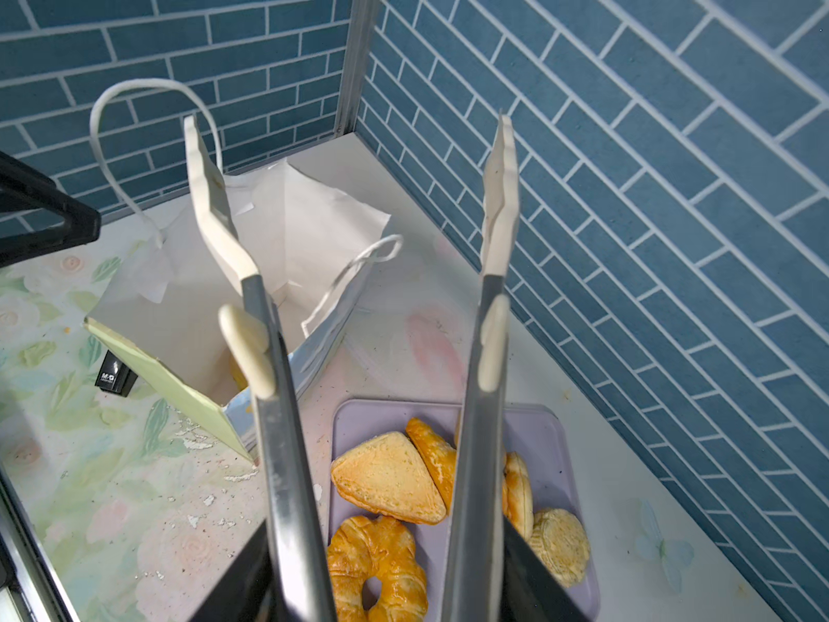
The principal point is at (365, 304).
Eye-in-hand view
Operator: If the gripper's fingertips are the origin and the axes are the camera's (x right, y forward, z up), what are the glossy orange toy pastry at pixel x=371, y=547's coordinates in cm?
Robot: -0.7, 32.1, -19.5
